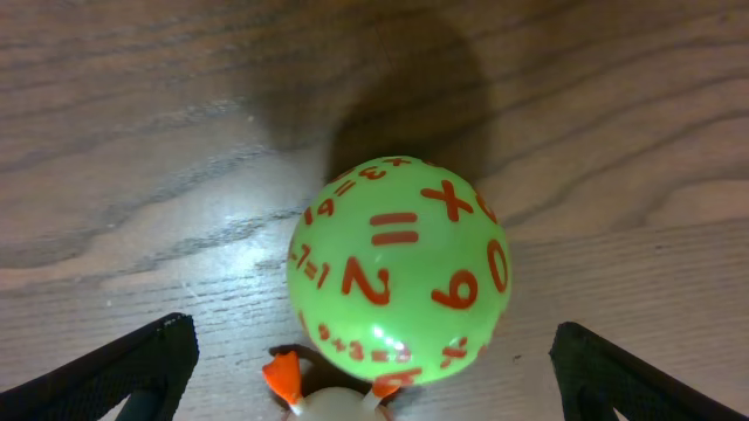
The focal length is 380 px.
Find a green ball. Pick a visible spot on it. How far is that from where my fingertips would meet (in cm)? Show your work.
Where the fingertips would meet: at (370, 348), depth: about 9.5 cm
Green ball: at (399, 276), depth: about 8.5 cm
Ahead = object depth - fingertip depth = 8.5 - 9.5 = -1.0 cm
Right of the fingertips: about 0.7 cm
Down from the fingertips: about -2.0 cm
Distance = sqrt(ahead^2 + right^2 + down^2) = sqrt((-1.0)^2 + 0.7^2 + (-2.0)^2) = 2.3 cm
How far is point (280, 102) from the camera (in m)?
0.129
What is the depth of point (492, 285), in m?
0.092
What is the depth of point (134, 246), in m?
0.148
